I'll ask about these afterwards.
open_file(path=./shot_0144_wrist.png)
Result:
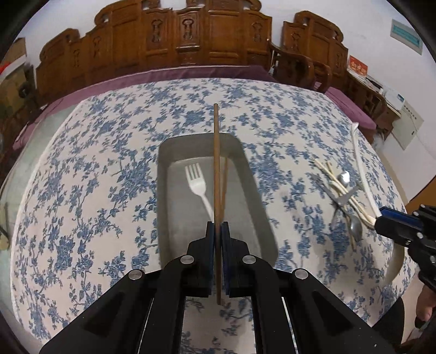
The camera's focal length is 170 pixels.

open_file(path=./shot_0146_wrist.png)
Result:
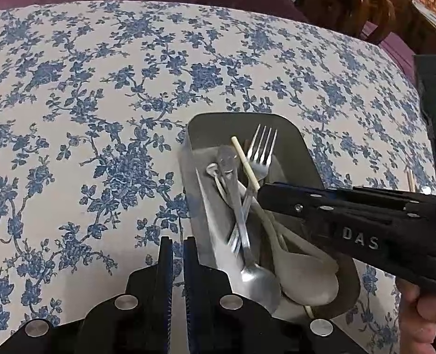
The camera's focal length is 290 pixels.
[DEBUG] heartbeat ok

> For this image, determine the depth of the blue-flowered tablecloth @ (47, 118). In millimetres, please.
291 mm
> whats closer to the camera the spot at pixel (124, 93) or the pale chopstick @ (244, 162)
the pale chopstick @ (244, 162)
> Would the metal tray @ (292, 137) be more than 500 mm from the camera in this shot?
no
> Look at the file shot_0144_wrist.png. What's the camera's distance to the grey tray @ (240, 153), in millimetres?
253 mm
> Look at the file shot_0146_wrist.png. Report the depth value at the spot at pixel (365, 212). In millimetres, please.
128 mm
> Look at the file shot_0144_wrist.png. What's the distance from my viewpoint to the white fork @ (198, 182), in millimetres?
253 mm
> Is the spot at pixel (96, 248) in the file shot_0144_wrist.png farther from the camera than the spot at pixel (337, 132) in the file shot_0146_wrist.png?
no
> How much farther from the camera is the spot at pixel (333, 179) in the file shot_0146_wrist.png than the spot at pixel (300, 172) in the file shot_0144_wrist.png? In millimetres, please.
56 mm
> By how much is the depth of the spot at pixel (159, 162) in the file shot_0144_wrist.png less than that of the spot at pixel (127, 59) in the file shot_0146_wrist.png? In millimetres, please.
159 mm
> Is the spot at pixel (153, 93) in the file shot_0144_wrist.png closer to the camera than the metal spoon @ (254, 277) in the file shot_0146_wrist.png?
no
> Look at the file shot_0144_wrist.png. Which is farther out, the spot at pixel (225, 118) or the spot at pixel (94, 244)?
the spot at pixel (225, 118)
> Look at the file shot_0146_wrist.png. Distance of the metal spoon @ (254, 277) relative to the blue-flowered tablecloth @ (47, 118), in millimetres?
283 mm
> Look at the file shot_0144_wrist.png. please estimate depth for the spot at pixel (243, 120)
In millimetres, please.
371 mm
